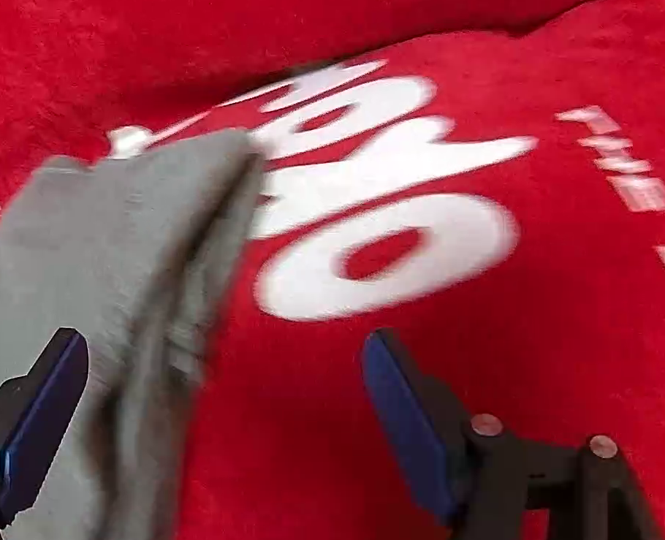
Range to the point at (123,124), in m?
0.387

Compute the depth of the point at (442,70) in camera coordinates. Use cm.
30.1

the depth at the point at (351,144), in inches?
10.8

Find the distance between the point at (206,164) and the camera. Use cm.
26.1

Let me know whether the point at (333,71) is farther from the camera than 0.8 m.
Nope

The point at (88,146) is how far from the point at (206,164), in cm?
23.3

